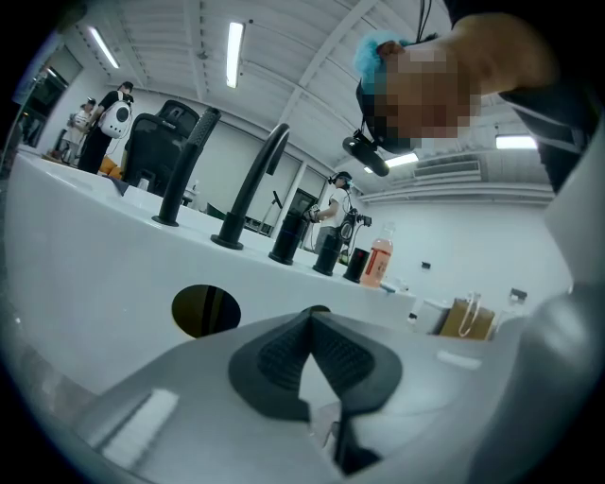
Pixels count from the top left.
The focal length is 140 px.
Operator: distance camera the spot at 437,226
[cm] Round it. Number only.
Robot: 223
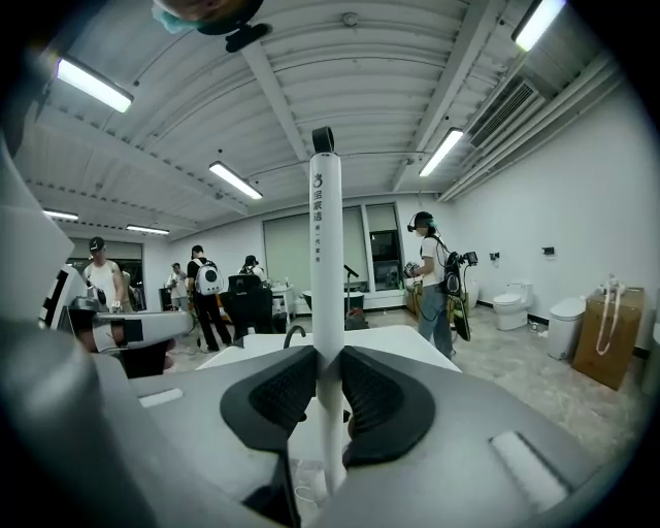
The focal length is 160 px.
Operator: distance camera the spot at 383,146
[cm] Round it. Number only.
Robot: 196
